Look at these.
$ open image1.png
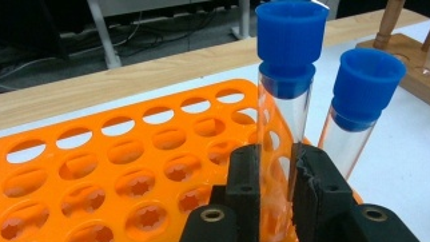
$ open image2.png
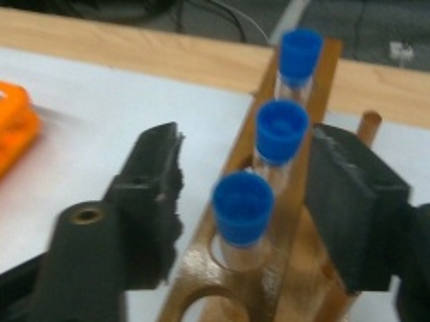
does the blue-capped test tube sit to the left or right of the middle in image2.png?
Right.
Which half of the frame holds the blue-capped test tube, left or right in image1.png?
Right.
